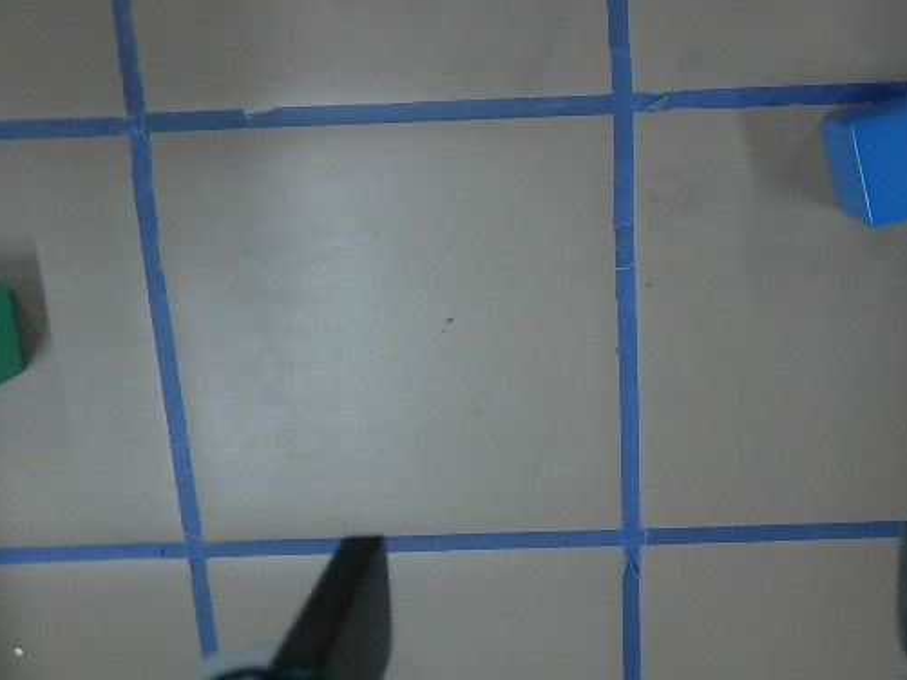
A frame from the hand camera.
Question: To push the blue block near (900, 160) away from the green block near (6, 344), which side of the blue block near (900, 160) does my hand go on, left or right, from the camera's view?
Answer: Left

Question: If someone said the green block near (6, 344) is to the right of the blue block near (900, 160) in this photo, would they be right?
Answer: No

